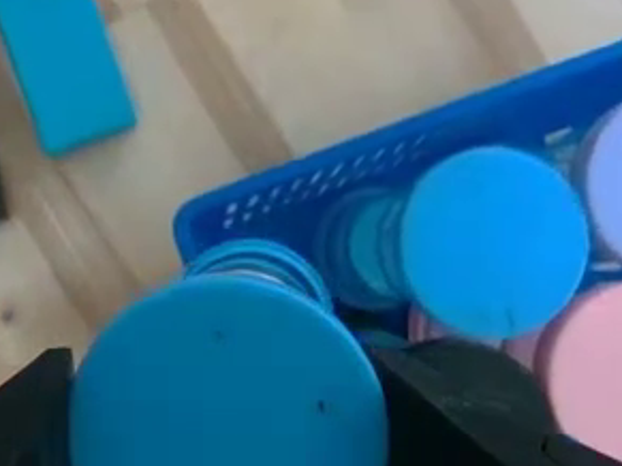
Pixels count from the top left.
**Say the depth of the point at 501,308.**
17.3 centimeters

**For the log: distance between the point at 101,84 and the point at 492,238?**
14.2 centimeters

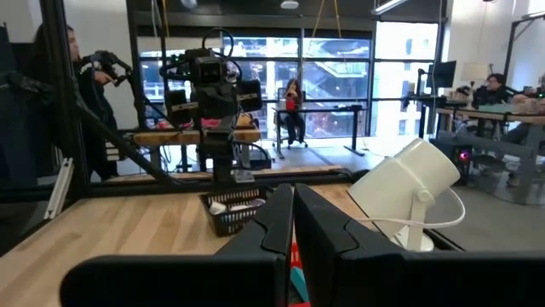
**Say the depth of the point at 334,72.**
442.6 centimeters

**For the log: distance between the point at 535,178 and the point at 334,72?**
280.2 centimeters

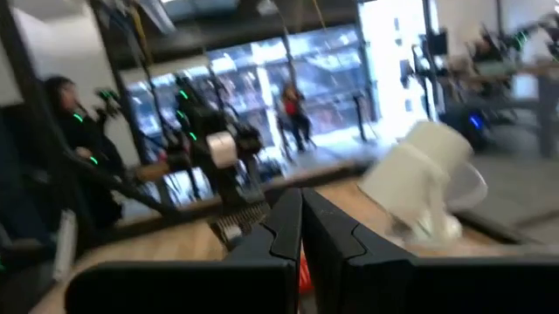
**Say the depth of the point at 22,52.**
59.7 centimeters

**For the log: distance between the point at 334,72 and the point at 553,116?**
253.0 centimeters

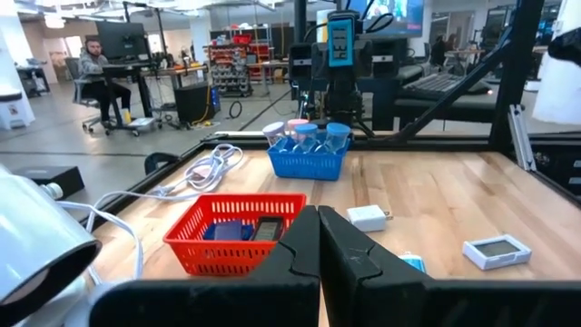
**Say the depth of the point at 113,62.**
349.0 centimeters

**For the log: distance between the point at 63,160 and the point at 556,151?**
399.4 centimeters

